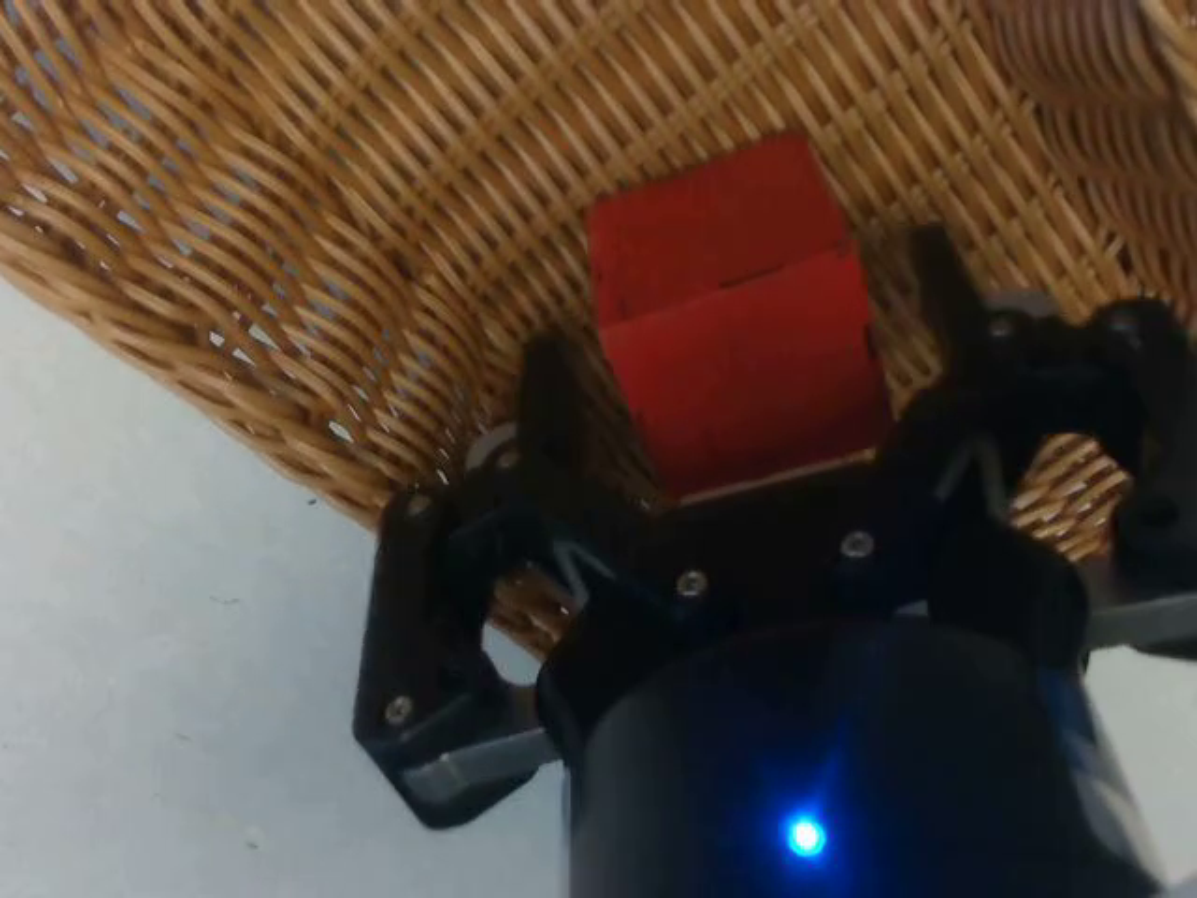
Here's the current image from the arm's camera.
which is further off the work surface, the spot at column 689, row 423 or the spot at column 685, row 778 the spot at column 685, row 778
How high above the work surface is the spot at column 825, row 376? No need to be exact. 67 millimeters
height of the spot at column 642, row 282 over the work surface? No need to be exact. 53 millimeters
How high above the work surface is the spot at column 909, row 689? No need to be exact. 176 millimeters
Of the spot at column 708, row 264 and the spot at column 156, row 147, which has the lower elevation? the spot at column 156, row 147
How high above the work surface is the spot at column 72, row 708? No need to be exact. 0 millimeters
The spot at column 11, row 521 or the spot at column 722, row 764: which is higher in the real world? the spot at column 722, row 764
